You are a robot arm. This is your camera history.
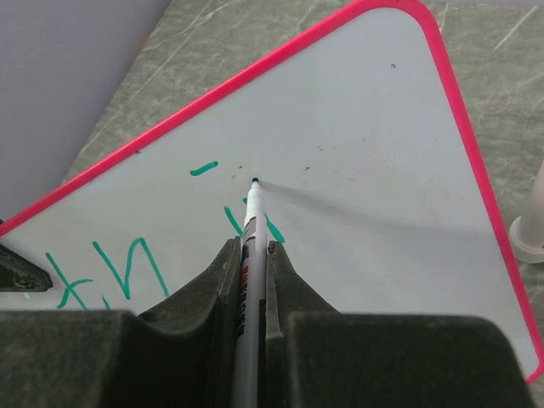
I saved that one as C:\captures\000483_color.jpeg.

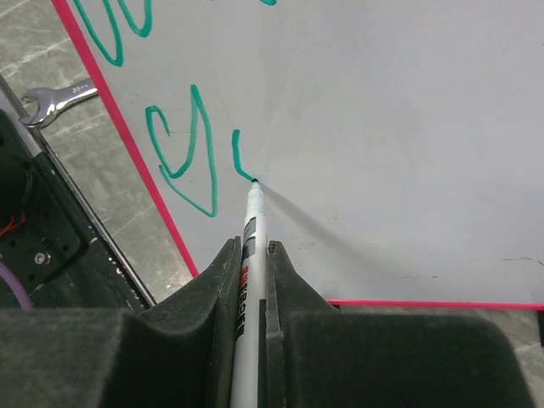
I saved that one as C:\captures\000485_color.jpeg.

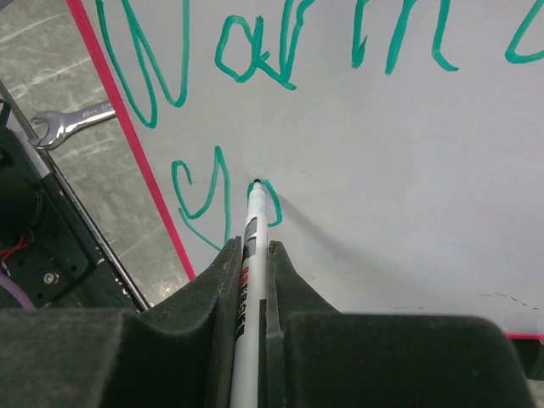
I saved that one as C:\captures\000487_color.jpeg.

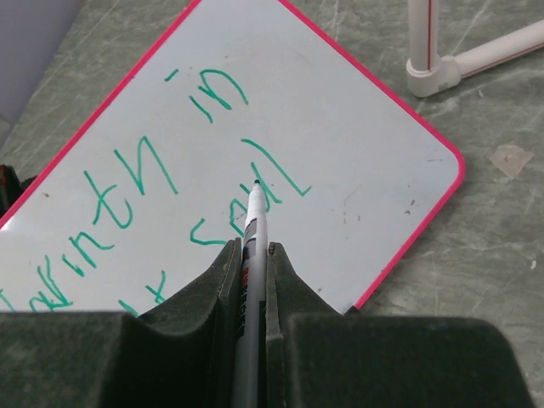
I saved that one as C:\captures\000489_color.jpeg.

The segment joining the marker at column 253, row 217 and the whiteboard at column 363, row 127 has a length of 21.8 cm.
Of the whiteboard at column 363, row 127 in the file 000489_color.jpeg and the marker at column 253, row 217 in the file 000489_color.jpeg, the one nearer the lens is the marker.
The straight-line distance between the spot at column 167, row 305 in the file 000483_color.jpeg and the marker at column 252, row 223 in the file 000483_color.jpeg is 7.2 cm.
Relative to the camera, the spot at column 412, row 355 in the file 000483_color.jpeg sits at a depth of 3.3 cm.
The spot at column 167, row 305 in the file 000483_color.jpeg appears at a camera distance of 8.3 cm.
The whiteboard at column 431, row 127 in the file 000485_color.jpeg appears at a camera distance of 15.1 cm.
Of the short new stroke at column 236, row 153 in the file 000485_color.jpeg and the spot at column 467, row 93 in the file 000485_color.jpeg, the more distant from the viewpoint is the short new stroke at column 236, row 153 in the file 000485_color.jpeg.
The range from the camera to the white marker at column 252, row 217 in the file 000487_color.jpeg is 15.8 cm.
